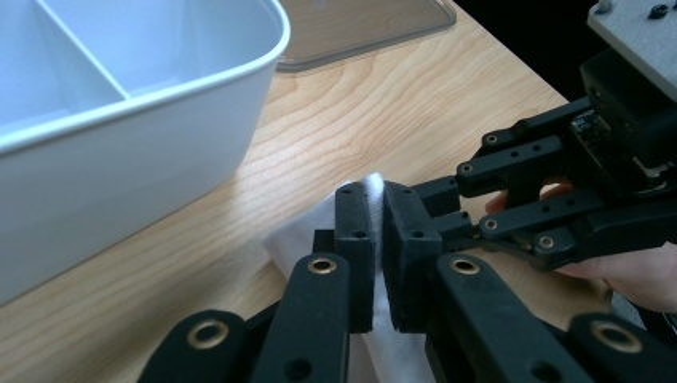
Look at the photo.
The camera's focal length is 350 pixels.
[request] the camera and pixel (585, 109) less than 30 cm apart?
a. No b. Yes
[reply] b
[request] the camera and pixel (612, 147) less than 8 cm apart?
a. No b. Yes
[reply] a
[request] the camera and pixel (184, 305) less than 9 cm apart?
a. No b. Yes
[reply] a
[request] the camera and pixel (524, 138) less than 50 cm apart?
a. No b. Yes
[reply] b
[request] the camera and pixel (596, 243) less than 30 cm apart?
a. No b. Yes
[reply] b
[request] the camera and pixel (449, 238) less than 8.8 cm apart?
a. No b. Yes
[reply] a
